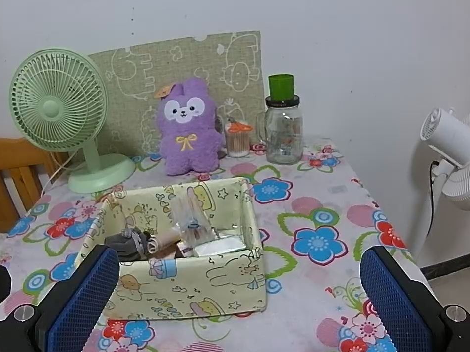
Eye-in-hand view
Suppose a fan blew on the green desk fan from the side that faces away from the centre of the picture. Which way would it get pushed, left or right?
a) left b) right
b) right
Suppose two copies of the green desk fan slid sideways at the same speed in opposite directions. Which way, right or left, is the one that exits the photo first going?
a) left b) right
a) left
